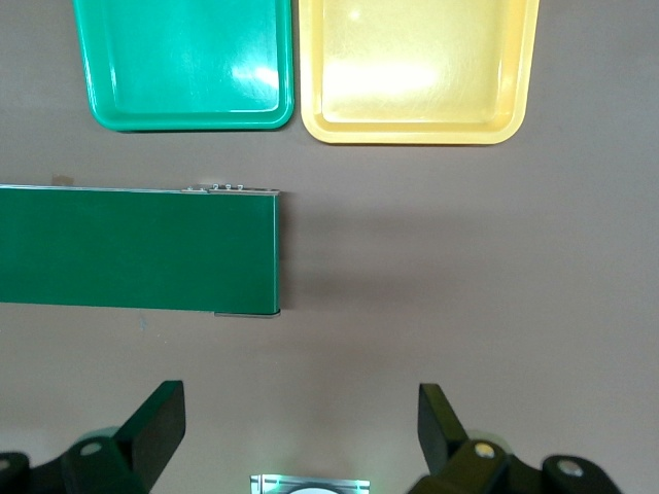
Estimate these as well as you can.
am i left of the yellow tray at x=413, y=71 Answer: Yes.
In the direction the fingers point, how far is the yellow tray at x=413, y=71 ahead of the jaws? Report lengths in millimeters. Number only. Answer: 347
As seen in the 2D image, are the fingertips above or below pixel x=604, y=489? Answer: Above.
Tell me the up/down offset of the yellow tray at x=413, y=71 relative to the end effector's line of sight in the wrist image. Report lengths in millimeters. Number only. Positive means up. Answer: 237
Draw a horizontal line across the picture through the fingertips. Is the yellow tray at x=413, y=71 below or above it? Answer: Above.
